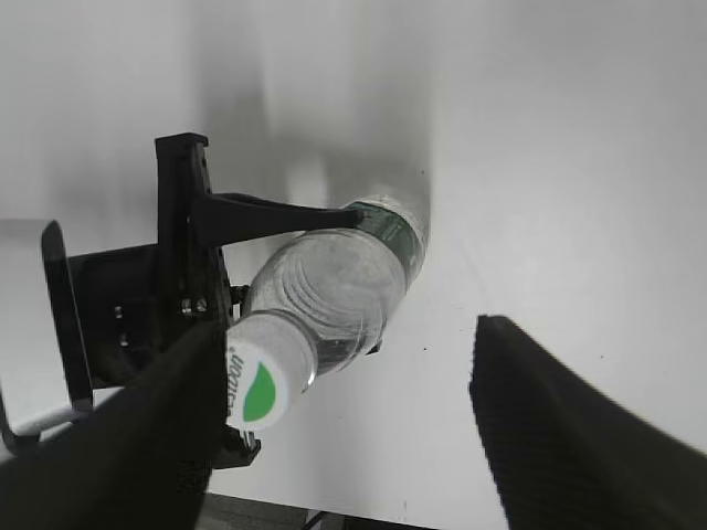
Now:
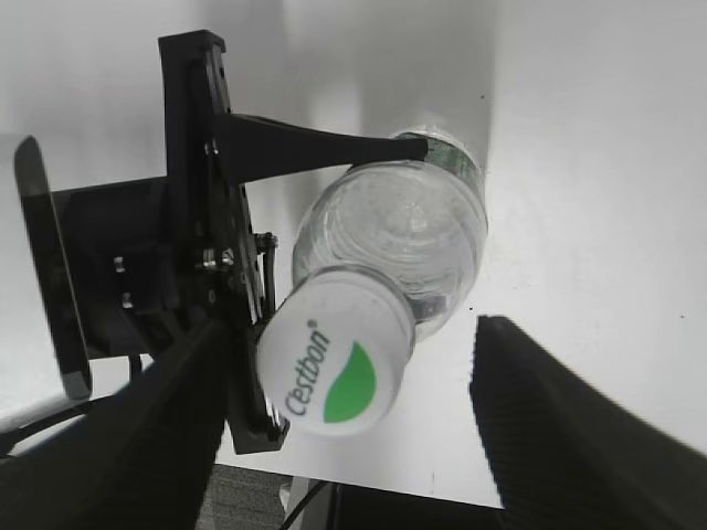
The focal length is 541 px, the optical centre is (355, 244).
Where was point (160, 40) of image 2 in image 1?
[156, 140]
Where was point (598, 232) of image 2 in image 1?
[526, 281]
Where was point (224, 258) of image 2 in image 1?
[198, 306]
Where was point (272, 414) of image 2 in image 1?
[244, 437]
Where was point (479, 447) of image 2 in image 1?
[444, 476]
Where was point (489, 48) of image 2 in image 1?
[425, 132]
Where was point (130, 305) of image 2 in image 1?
[126, 343]
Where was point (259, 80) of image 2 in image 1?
[244, 159]
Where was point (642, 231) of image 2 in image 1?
[562, 279]
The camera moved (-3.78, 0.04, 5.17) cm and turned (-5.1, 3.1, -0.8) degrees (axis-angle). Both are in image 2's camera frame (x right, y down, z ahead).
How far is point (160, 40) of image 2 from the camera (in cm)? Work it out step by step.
In image 1: (156, 140)
Lens distortion: small
Without the rotation = (156, 140) rotated by (5.1, -3.1, 0.8) degrees = (119, 83)
Shift in y = 83 - 40 = 43 px
Pixels from centre = 83 - 244 = -161 px
Depth = (focal length × move down - pixels from centre × move ahead) / shift = (541 × 0.04 - (-161) × 5.17) / 43 = (21.64 - (-832.37)) / 43 = 854.01 / 43 = 19.9 cm
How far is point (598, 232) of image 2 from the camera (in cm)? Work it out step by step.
In image 1: (526, 281)
Lens distortion: small
Without the rotation = (526, 281) rotated by (5.1, -3.1, 0.8) degrees = (494, 235)
Shift in x = 494 - 598 = -104 px
Pixels from centre = 494 - 355 = 139 px
Depth = (focal length × move right - pixels from centre × move ahead) / shift = (541 × (-3.78) - 139 × 5.17) / (-104) = (-2044.98 - 718.63) / (-104) = -2763.61 / (-104) = 26.6 cm
